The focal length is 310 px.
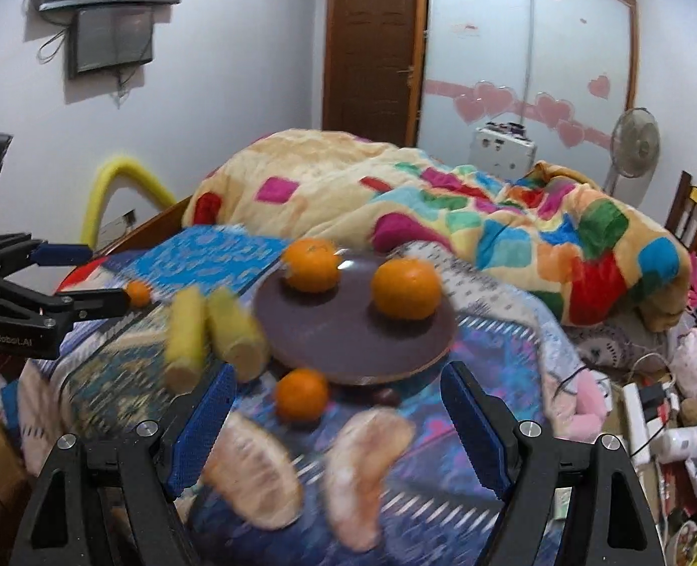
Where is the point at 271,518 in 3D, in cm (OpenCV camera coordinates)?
(-4.2, 13.2, 13.4)

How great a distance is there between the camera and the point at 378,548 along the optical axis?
0.132 m

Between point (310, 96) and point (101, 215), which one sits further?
point (310, 96)

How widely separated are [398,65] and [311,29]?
0.859 meters

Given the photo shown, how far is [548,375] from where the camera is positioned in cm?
41.1

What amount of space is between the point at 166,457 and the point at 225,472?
4.79 inches

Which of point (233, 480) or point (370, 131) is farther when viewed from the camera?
point (370, 131)

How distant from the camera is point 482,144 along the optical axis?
4.949 ft

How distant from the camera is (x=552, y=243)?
1.853 feet

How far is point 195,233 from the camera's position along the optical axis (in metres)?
0.447

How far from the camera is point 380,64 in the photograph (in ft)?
7.164

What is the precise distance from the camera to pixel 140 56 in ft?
2.656

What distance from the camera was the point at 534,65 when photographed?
1347mm

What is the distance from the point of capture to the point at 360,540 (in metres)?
0.130

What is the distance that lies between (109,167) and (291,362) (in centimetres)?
130.9

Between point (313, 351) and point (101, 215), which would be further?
point (101, 215)

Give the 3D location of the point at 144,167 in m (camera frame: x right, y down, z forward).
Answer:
(-0.949, -0.549, 1.154)

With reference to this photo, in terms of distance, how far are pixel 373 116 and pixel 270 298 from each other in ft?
8.709

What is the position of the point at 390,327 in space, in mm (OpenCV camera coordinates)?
(40, 42, 289)

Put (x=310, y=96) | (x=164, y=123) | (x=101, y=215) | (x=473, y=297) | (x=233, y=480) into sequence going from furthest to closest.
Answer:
1. (x=310, y=96)
2. (x=164, y=123)
3. (x=101, y=215)
4. (x=473, y=297)
5. (x=233, y=480)

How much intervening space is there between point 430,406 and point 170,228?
782 mm

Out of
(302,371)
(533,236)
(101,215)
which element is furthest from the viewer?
(101,215)

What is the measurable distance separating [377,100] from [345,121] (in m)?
0.370
